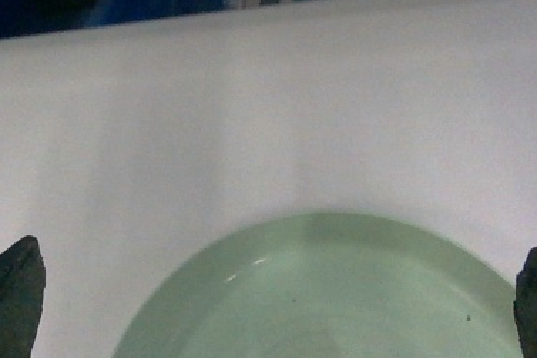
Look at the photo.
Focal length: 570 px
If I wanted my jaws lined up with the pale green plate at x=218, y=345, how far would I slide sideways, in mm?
Probably 14 millimetres left.
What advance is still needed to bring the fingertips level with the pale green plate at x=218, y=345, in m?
0.094 metres in the pointing direction.
